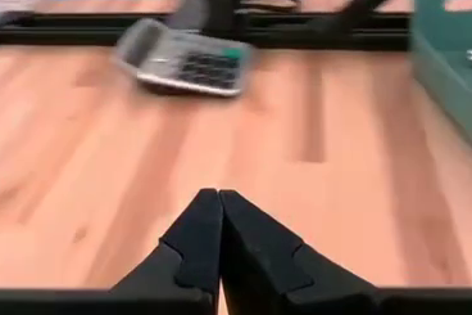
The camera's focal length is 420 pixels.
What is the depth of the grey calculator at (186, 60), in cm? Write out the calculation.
Actual size ≈ 15.3 cm
Endpoints: (118, 43), (244, 76)
Apparent size = √((244 - 118)² + (76 - 43)²) = 130 px
Distance from the camera = focal length × actual size / apparent size = 420 × 15.3 / 130 = 49.4 cm
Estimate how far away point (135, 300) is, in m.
0.036
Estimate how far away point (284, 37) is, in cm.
53.8
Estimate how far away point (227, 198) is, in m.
0.098
